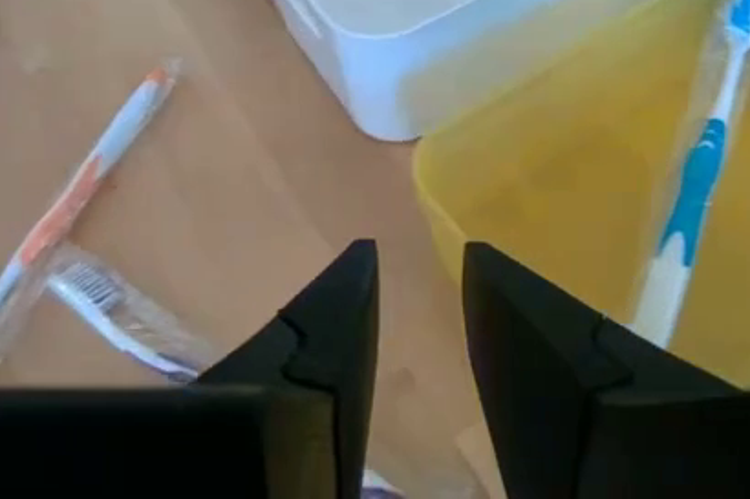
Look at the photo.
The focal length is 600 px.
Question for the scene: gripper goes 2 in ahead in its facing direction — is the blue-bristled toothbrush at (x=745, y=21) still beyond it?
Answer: yes
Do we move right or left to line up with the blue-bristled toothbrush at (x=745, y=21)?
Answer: right
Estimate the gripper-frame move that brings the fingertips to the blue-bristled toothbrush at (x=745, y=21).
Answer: right: 5.3 in, then up: 1.1 in, then forward: 5.5 in
